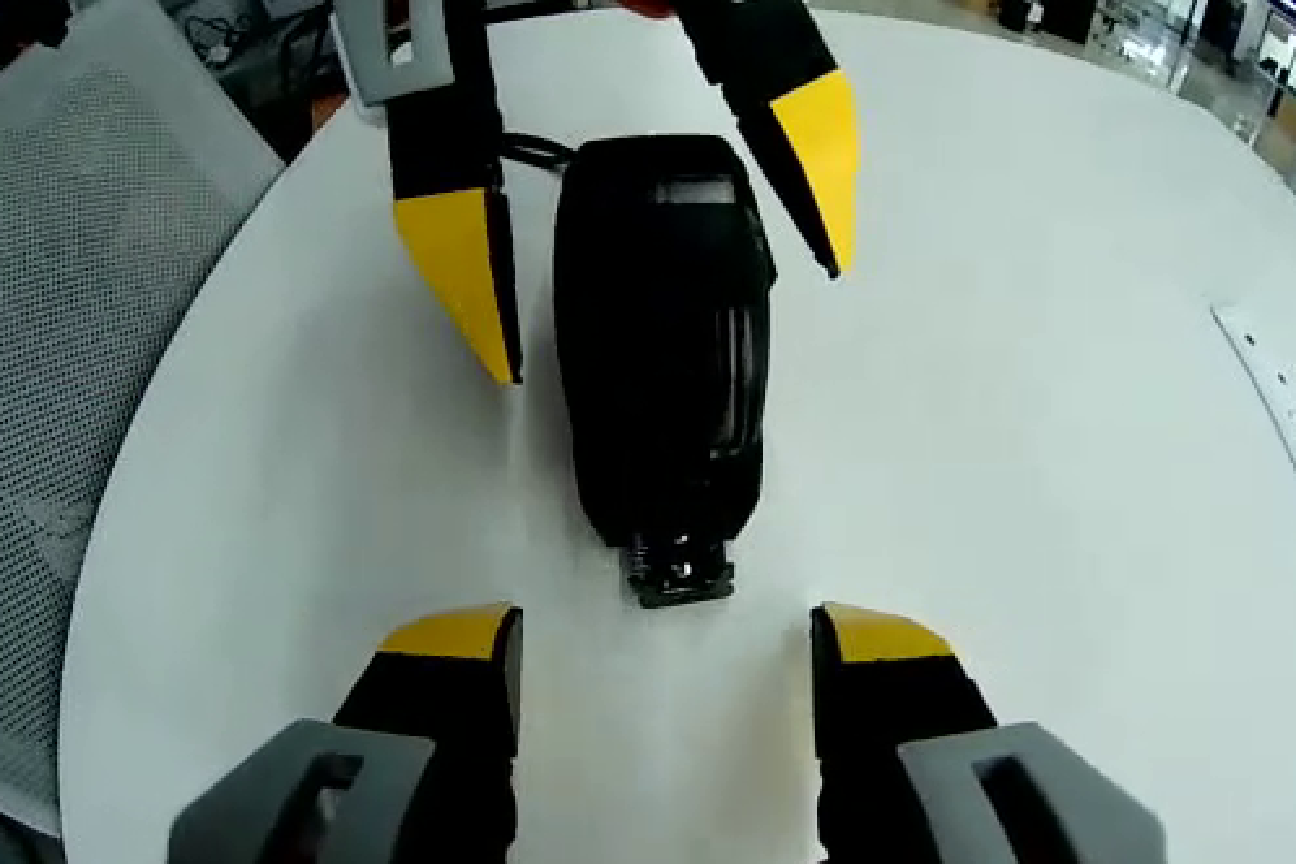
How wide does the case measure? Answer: 45 mm
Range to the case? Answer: Approximately 108 mm.
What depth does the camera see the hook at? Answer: 125 mm.
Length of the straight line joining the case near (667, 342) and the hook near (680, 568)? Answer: They're about 56 mm apart.
